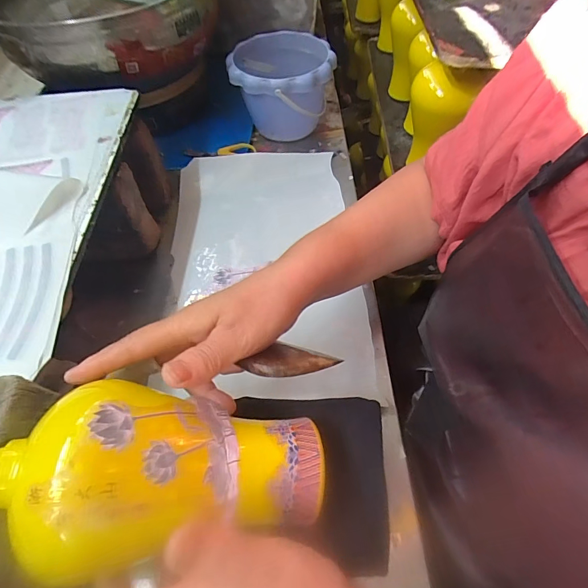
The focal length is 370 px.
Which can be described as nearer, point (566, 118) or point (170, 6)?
point (566, 118)

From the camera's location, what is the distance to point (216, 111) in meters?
0.673

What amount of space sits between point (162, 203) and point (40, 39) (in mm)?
222

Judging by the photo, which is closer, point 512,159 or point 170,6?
point 512,159

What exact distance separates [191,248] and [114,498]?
1.133 ft

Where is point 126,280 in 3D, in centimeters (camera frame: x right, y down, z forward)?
(-20.7, -1.7, 47.3)

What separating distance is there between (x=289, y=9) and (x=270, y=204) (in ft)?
1.459

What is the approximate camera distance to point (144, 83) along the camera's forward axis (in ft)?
1.768

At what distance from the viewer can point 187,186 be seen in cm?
53.8

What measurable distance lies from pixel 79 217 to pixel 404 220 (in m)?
0.299

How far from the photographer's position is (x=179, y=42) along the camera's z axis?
49.1 cm

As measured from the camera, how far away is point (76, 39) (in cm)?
44.1

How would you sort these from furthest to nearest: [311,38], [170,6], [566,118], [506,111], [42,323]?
1. [311,38]
2. [170,6]
3. [42,323]
4. [506,111]
5. [566,118]

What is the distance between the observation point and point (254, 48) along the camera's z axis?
22.71 inches

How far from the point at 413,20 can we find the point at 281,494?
77.9 centimetres

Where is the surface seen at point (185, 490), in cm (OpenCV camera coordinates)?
(-5.9, 10.7, 21.0)

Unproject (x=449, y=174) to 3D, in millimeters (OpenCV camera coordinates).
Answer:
(132, -101, 309)

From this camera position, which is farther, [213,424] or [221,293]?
[221,293]

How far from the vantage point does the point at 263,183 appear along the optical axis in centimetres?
55.1

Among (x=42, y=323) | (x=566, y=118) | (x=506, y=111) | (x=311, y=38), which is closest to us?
(x=566, y=118)

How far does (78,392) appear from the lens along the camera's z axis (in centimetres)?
23.2

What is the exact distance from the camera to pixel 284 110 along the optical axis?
0.546 metres

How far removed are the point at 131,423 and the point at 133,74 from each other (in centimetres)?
47.1
